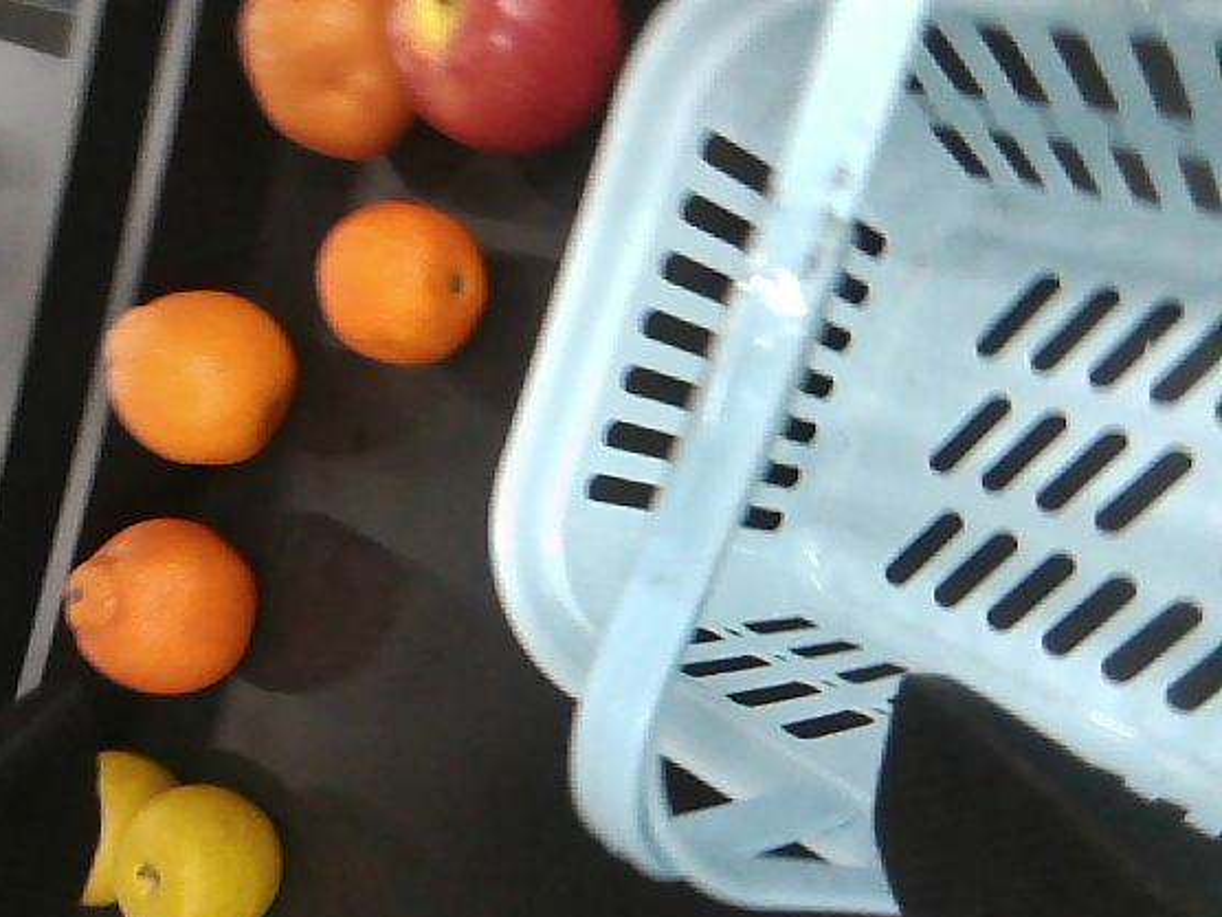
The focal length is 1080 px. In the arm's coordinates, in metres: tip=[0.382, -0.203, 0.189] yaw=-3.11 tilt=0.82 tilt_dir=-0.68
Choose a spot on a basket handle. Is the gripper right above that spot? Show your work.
Basket handle: pixel (673, 588)
Spot straight below the gripper: (679, 726)
Gap right in the picture ≈ 0.001 m
Gap up in the picture ≈ 0.019 m
Picture right, in the arm's axes = (cos(yaw), sin(yaw)) = (cos(-3.11), sin(-3.11)) = (-1.000, -0.032)
Picture up, in the arm's axes = (-sin(yaw), cos(yaw)) = (0.032, -1.000)
Move = gap right × picture right + gap up × picture up = 0.001 × (-1.000, -0.032) + 0.019 × (0.032, -1.000) = (0.000, -0.019) m
New position = tip + move = (0.382, -0.203) + (0.000, -0.019) = (0.382, -0.222) m
Length of the move = √(0.000² + (-0.019)²) = 0.019 m
Lined up (within 0.02 m)? 0.019 < 0.02, so yes
